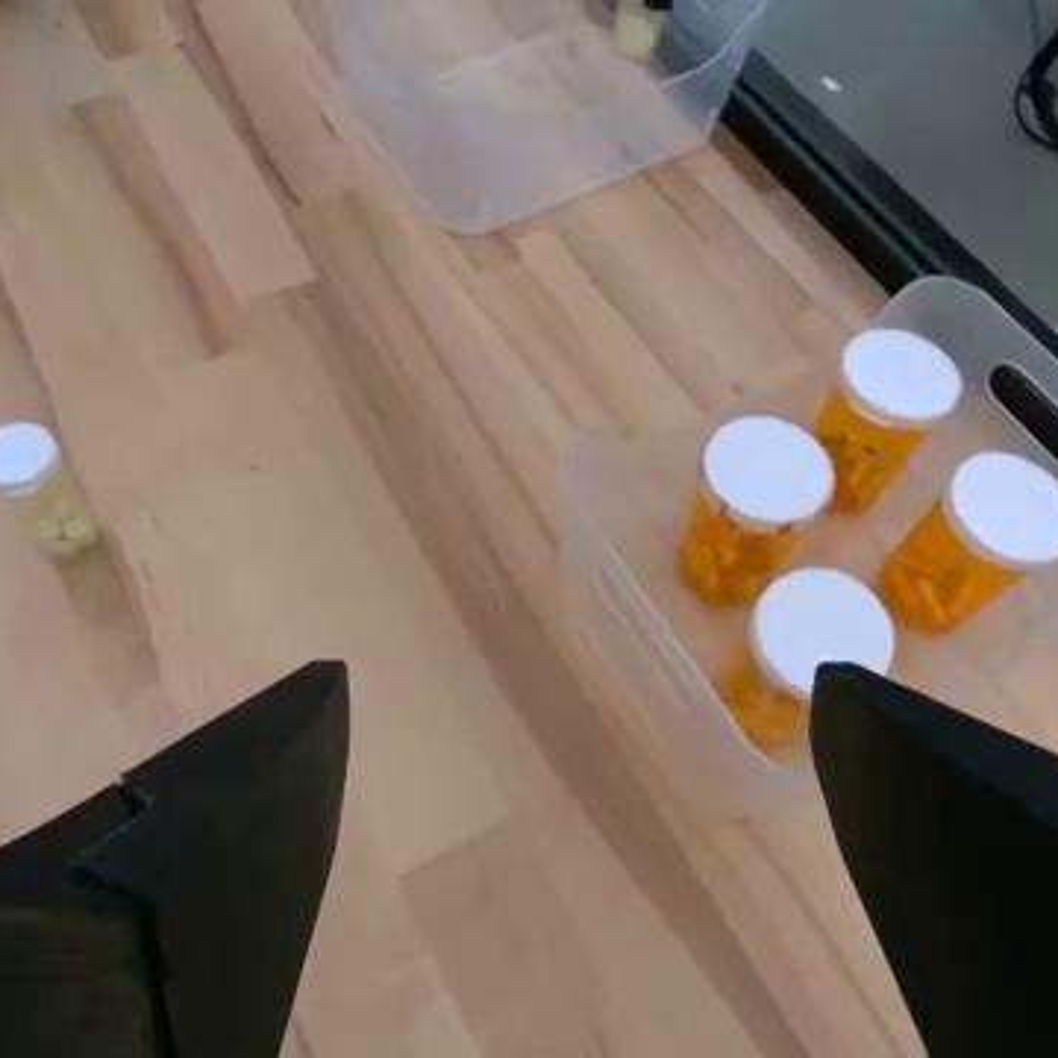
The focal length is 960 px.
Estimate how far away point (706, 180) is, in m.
0.517
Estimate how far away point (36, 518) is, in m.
0.352
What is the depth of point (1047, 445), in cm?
39.2
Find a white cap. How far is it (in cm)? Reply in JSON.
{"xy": [1015, 509], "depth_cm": 33.3}
